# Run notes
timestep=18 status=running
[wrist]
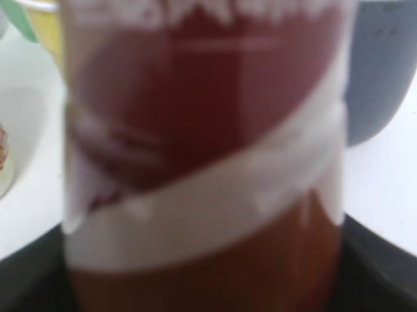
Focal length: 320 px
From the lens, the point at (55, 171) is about 16 centimeters away.
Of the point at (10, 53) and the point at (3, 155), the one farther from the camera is the point at (10, 53).
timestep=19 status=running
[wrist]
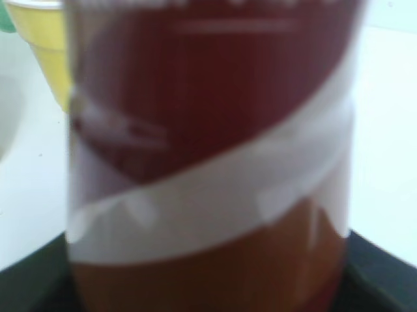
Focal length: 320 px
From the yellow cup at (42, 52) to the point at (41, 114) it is 5 centimeters.
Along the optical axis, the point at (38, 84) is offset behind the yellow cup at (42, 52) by 5 centimeters.
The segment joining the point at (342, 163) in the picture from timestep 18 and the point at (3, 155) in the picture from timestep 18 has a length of 17 centimeters.
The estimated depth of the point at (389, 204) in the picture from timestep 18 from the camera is 15 centimeters.
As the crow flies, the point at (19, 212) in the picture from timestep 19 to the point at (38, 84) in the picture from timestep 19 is 10 centimeters.
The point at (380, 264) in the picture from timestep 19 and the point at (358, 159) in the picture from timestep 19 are 13 centimeters apart.
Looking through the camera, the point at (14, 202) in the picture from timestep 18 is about 15 centimeters away.
